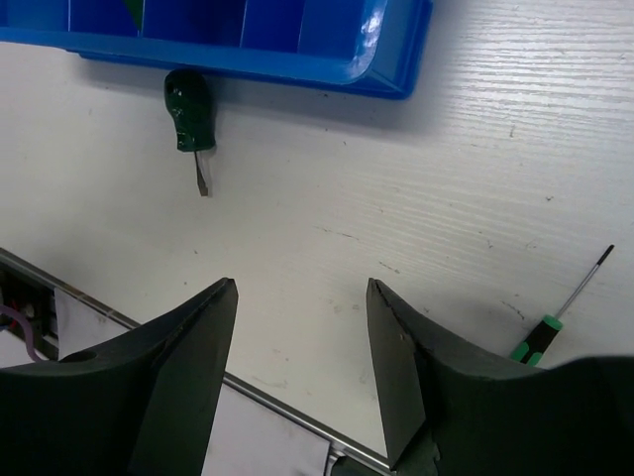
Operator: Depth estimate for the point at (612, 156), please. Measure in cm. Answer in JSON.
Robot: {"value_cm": 19.5}
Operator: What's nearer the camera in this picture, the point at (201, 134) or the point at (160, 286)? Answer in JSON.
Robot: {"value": "point at (201, 134)"}
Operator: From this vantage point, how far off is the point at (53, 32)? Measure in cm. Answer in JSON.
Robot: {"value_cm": 25.8}
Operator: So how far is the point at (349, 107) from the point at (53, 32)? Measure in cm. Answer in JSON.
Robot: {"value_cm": 20.5}
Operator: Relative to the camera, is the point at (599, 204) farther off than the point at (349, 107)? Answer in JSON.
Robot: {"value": false}
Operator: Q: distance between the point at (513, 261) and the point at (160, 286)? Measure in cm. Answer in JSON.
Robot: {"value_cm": 30.9}
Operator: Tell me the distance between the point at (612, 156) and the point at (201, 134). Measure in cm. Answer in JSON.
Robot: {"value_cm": 26.6}
